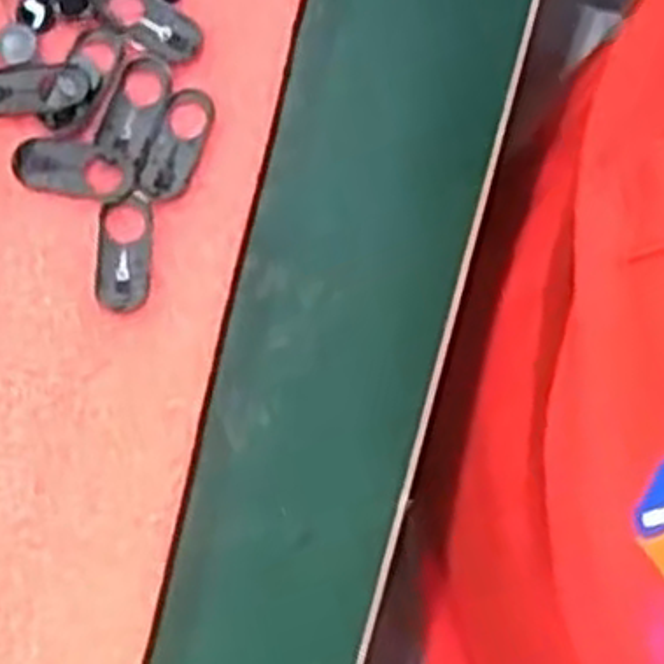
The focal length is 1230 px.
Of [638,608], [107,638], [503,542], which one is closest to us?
[638,608]

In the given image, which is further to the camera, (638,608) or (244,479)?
(244,479)

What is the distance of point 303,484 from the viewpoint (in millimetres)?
330

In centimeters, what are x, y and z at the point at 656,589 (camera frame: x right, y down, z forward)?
(7.3, 5.7, 27.9)

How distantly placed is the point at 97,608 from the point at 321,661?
0.06m

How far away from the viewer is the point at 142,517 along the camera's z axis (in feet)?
1.04

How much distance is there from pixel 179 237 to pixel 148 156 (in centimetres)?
2.3

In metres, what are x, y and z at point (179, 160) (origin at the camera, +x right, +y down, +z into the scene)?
(-0.041, -0.046, 0.326)

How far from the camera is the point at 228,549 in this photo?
325 mm

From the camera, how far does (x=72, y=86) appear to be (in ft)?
1.06

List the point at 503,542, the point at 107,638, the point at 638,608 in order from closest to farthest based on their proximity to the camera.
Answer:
the point at 638,608 < the point at 107,638 < the point at 503,542

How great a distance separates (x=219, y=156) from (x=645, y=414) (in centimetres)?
12.8

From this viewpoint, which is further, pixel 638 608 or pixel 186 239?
pixel 186 239

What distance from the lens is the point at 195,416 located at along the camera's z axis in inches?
12.58

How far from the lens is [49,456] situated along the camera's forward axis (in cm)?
31.8

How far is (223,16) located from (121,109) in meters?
0.04

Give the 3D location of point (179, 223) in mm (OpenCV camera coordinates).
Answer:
(-40, -29, 325)

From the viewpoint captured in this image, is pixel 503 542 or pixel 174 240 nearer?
pixel 174 240

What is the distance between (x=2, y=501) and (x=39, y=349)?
3.9 cm

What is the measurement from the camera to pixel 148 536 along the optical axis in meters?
0.32

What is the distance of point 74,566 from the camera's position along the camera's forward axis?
0.31 m

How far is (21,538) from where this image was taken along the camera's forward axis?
314 millimetres

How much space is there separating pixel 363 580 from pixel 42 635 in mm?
81
